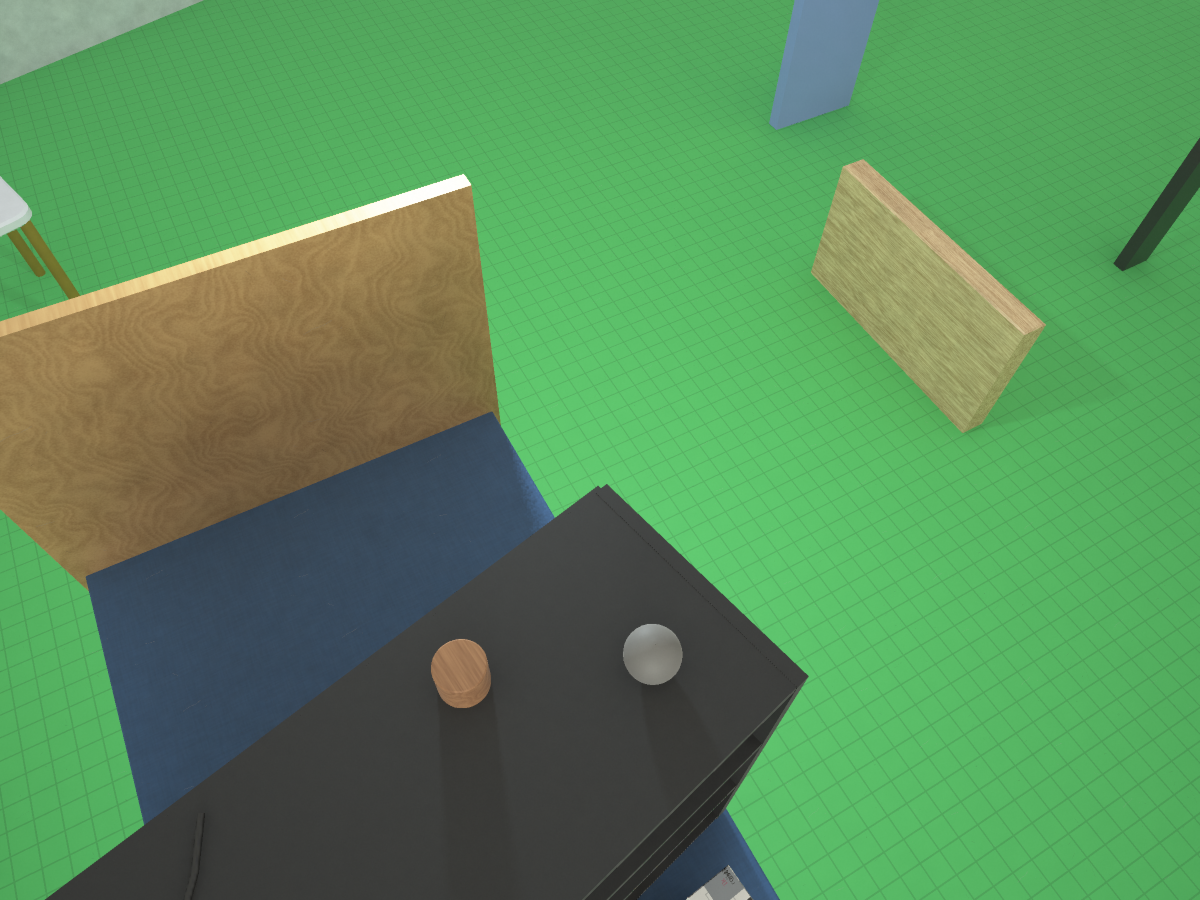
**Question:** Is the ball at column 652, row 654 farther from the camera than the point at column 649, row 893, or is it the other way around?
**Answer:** the point at column 649, row 893

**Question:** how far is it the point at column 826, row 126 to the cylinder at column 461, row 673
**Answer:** 114.4 inches

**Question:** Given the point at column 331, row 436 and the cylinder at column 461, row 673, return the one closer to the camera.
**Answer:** the cylinder at column 461, row 673

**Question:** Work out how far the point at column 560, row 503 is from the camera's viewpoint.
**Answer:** 84.3 inches

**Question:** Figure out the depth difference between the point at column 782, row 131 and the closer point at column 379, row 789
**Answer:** 96.5 inches

